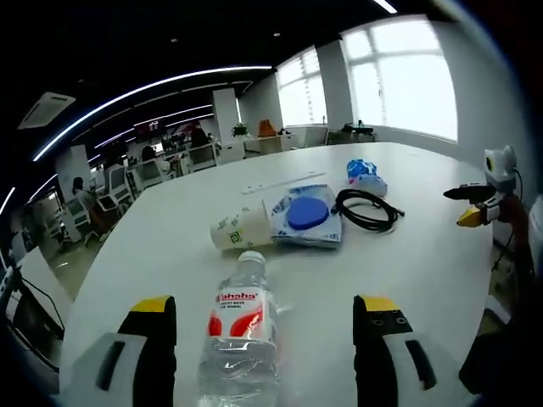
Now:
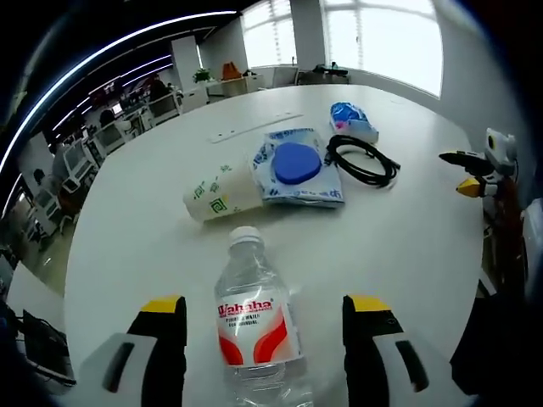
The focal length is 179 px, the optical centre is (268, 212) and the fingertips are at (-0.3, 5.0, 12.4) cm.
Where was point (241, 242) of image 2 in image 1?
[245, 261]
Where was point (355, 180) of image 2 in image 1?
[357, 226]
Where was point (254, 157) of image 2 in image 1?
[273, 207]
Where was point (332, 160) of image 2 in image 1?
[337, 210]
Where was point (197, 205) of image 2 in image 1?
[219, 235]
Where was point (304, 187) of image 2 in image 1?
[309, 231]
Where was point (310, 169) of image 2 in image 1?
[317, 217]
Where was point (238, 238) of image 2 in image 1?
[244, 258]
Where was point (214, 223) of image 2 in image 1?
[230, 253]
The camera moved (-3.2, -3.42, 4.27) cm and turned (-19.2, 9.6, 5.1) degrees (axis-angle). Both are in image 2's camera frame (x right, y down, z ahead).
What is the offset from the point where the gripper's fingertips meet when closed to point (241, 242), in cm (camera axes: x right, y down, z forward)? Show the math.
Same point in image 1: (245, 261)
Lens distortion: small
Without the rotation = (245, 261) rotated by (19.2, -9.6, -5.1) degrees = (217, 204)
Disparity in y = 204 - 242 = -38 px
Pixels from centre = 204 - 212 = -8 px
Depth = (focal length * move down - pixels from centre * move ahead) / disparity = (179 * (-3.42) - (-8) * 4.27) / (-38) = (-612.18 - (-34.16)) / (-38) = -578.02 / (-38) = 15.2 cm
Right of the camera = (x - centre x) * depth / focal length = (241 - 268) * 15.2 / 179 = -2.3 cm
Down from the camera = (y - centre y) * depth / focal length = (242 - 212) * 15.2 / 179 = 2.5 cm
From the fingertips = (right, down, depth) - fingertips = (-2.3, 2.5, 15.2) - (-0.3, 5.0, 12.4) = (-2.0, -2.5, 2.8) cm
Would the fingertips close on that exact spot? no
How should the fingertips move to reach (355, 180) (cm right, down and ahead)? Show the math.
Same point in image 1: (357, 226)
Lens distortion: small
Without the rotation = (357, 226) rotated by (19.2, -9.6, -5.1) degrees = (323, 159)
Disparity in x = 323 - 355 = -32 px
Pixels from centre = 323 - 268 = 55 px
Depth = (focal length * move right - pixels from centre * move ahead) / disparity = (179 * (-3.2) - 55 * 4.27) / (-32) = (-572.8 - 234.85) / (-32) = -807.65 / (-32) = 25.2 cm
Right of the camera ~ 13.7 cm
Down from the camera ~ -5.1 cm
From the fingertips = (right, down, depth) - fingertips = (13.7, -5.1, 25.2) - (-0.3, 5.0, 12.4) = (14.0, -10.1, 12.8) cm
Would the fingertips close on that exact spot? no
